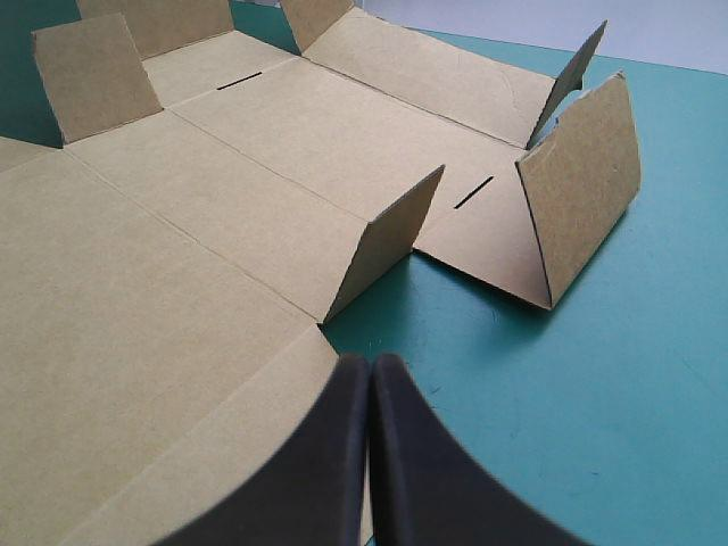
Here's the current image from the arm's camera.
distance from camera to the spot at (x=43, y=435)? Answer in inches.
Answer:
About 10.7 inches.
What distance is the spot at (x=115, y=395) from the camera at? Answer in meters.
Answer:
About 0.292 meters.
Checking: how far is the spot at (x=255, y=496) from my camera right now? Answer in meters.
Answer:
About 0.069 meters.
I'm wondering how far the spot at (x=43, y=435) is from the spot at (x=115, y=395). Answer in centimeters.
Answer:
About 3.5 centimeters.
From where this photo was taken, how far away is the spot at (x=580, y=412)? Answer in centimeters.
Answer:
About 31.2 centimeters.
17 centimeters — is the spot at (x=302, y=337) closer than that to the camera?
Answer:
Nope.
